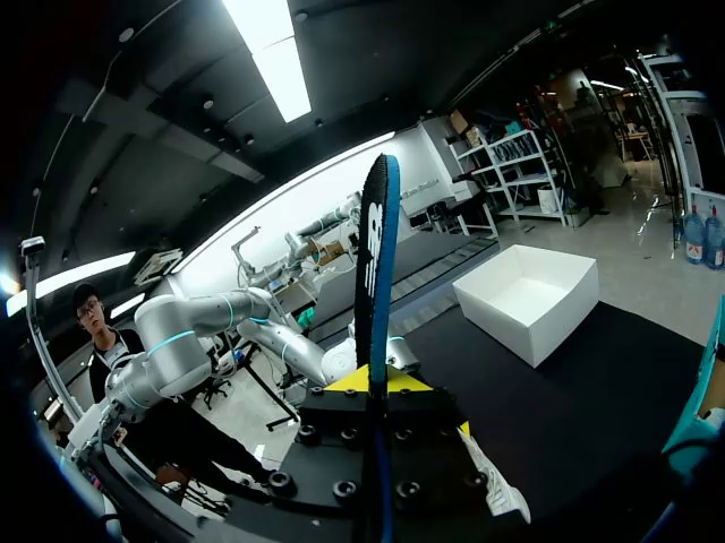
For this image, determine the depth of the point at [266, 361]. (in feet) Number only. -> 11.1
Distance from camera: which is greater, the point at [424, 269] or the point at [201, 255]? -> point at [201, 255]
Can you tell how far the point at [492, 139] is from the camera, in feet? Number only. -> 9.9
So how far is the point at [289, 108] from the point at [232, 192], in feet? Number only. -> 11.1
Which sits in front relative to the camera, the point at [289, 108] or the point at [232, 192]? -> point at [289, 108]
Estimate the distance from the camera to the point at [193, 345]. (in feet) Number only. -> 1.1
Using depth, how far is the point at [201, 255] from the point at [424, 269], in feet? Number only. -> 17.0
